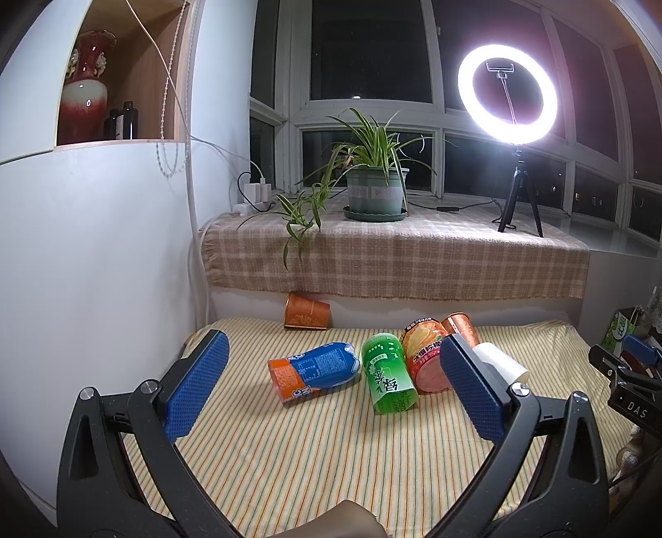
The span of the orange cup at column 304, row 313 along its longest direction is 8.4 cm.
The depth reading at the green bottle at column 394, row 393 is 27.5 cm.
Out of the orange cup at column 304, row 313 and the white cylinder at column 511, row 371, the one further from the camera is the orange cup.
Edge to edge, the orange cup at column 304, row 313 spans 5.8 cm.
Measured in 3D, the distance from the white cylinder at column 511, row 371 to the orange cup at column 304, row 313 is 36.6 cm.
